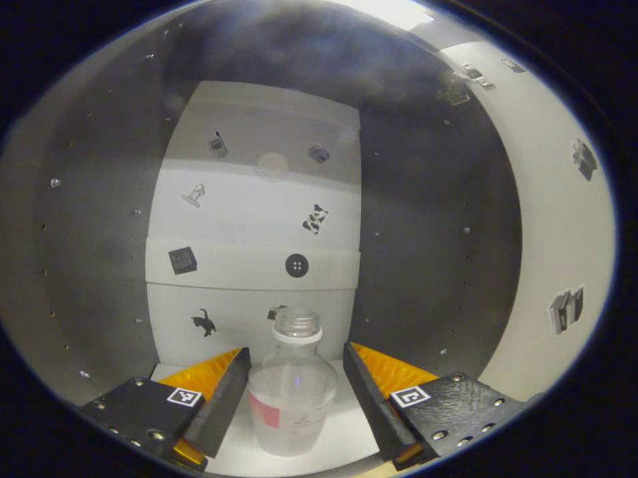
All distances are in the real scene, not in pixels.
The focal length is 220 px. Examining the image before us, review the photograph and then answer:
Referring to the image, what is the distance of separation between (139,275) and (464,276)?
0.419 m

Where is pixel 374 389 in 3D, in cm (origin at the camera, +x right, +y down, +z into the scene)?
(3.3, 9.0, 8.3)

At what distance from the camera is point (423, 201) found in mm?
270

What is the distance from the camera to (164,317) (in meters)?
0.248

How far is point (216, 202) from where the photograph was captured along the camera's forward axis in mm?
298

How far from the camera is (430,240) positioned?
0.840 feet

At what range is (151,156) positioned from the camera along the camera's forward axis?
20.8 centimetres

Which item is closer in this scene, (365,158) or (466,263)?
(466,263)

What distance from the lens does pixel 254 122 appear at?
1.091 ft

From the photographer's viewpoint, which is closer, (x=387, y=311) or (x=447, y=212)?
(x=447, y=212)

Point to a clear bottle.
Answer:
(292, 392)

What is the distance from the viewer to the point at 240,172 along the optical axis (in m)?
0.318

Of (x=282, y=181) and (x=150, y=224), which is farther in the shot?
(x=282, y=181)

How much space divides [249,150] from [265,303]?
299 mm

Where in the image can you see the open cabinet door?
[558, 219]

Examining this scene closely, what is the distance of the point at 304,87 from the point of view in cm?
35.6

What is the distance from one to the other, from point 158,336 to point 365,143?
0.578 meters

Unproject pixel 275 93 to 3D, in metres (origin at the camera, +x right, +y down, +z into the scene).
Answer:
(-0.083, -0.363, 0.352)

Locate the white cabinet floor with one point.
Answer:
[339, 445]

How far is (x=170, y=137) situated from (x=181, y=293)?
300 millimetres

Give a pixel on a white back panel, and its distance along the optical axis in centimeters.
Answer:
(252, 219), 32.3 centimeters
